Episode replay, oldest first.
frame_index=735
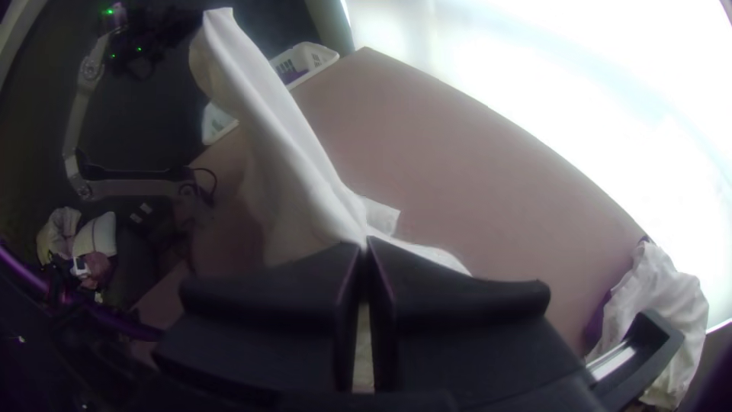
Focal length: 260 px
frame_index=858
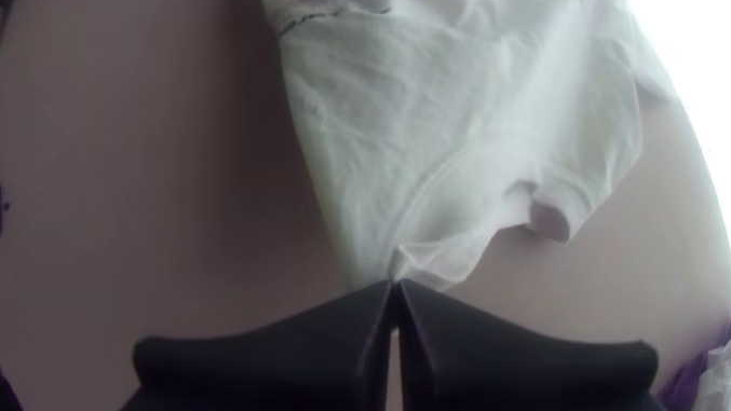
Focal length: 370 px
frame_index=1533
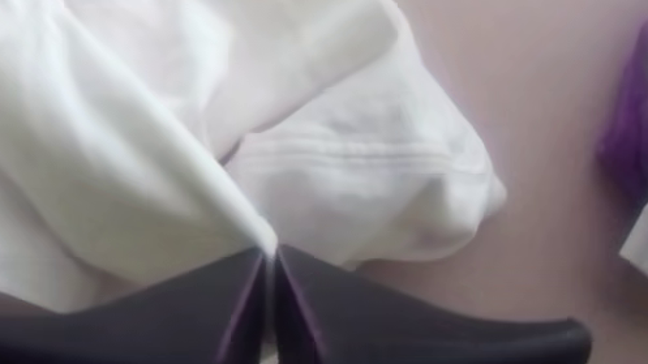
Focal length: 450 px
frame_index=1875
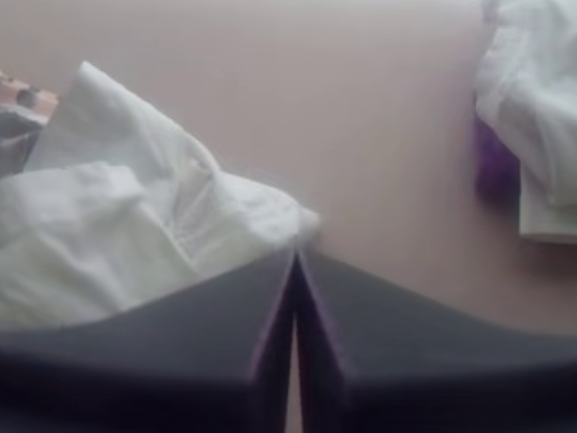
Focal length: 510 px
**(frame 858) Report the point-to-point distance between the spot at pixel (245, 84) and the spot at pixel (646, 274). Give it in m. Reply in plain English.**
Best guess: 0.367 metres.

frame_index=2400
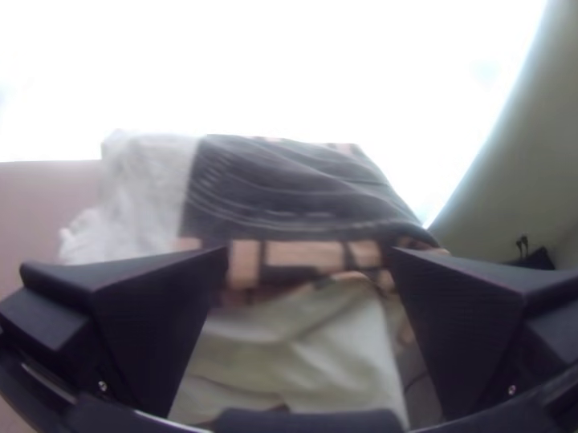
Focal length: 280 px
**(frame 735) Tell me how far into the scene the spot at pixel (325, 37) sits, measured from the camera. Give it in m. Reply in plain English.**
I'd say 1.482 metres.

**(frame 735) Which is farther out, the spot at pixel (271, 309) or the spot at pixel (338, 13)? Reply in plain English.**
The more distant is the spot at pixel (338, 13).

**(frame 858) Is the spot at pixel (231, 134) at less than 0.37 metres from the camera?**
Yep

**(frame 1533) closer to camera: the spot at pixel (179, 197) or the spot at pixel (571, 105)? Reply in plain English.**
Looks like the spot at pixel (179, 197).

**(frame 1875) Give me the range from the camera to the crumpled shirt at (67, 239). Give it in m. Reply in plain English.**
The camera is 0.211 metres from the crumpled shirt at (67, 239).

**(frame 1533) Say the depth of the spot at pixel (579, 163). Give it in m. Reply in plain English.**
About 0.190 metres from the camera.

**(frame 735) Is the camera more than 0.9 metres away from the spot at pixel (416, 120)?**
Nope

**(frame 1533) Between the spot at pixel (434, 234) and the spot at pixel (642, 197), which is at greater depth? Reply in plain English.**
The spot at pixel (642, 197), I'd say.

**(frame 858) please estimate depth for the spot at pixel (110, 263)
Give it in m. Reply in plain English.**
The spot at pixel (110, 263) sits about 0.196 metres away.

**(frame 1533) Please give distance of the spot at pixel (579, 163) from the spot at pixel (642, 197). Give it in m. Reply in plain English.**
Around 0.038 metres.

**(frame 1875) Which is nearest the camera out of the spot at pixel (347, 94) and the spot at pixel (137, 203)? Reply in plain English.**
The spot at pixel (137, 203), I think.

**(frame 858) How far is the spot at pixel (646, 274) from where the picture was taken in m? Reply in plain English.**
Estimated at 0.261 metres.

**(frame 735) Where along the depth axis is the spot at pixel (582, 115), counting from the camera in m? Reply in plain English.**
Looks like 0.421 metres.

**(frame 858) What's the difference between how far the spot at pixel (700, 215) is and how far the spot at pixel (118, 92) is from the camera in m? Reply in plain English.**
0.073 metres more distance.

